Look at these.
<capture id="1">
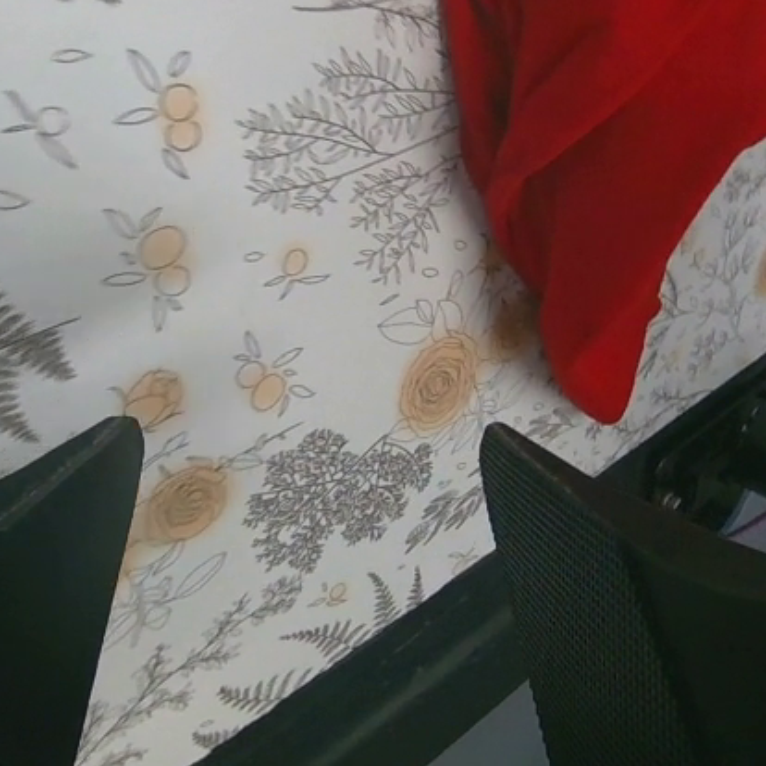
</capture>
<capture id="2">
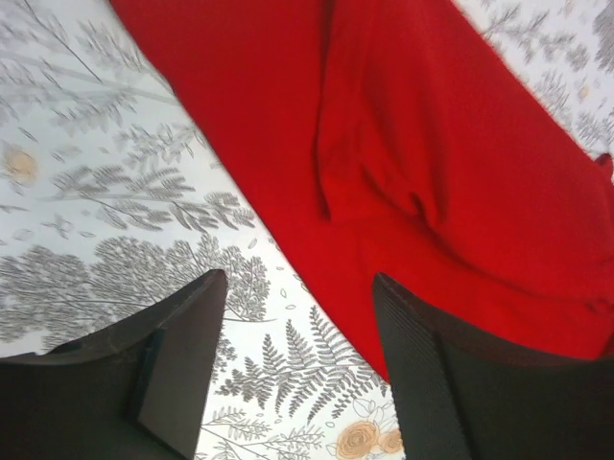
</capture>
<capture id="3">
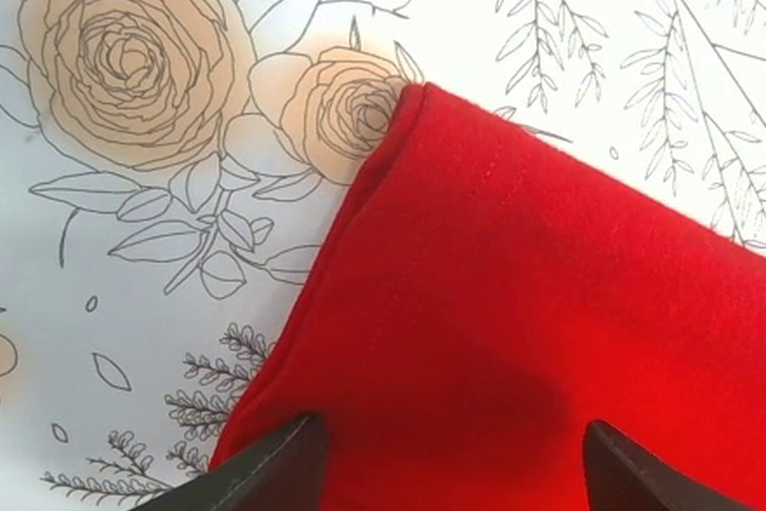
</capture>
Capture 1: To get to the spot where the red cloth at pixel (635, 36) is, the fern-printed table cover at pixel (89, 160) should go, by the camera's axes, 0.134 m right, 0.034 m up and 0.011 m forward.
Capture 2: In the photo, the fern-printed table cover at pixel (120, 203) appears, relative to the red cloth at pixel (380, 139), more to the left.
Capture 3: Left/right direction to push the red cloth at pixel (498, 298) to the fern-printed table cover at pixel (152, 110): left.
